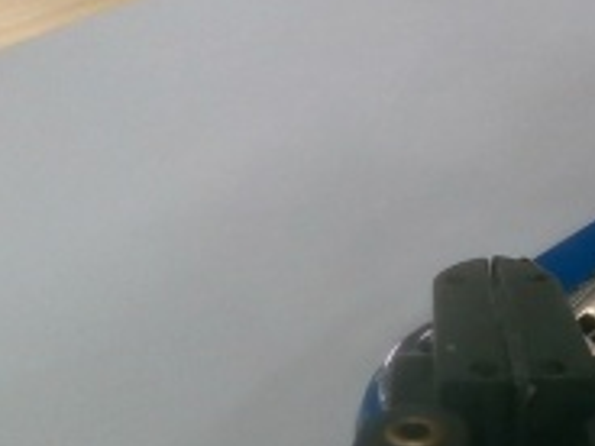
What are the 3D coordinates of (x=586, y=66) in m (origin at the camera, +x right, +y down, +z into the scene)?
(0.090, -0.049, 0.211)

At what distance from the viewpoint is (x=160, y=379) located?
14.9 centimetres

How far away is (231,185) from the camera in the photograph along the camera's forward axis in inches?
7.44

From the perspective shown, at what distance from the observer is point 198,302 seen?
0.533 feet

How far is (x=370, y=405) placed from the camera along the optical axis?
0.407 ft

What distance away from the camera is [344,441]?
13.3cm

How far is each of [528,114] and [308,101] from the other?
6.4 centimetres

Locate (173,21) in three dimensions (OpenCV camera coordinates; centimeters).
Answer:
(-4.0, -6.8, 25.2)

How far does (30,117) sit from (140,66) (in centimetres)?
3.6

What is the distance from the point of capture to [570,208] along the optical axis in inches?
6.65

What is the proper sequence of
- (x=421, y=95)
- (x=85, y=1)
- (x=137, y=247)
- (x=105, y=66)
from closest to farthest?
(x=137, y=247)
(x=421, y=95)
(x=105, y=66)
(x=85, y=1)

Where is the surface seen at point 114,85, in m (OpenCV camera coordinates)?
(-0.053, -0.041, 0.227)

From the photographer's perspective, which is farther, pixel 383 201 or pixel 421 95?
pixel 421 95

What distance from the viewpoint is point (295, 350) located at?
0.150m

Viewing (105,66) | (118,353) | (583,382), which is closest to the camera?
(583,382)

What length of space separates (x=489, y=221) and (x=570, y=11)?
108 mm

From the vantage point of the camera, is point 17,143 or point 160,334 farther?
point 17,143

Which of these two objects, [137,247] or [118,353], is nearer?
[118,353]

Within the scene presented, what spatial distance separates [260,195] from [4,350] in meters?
0.068

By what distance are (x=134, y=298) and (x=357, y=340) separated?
0.171 ft

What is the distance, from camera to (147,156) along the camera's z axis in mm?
201

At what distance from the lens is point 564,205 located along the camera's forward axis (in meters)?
0.170

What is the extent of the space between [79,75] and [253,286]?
106 mm
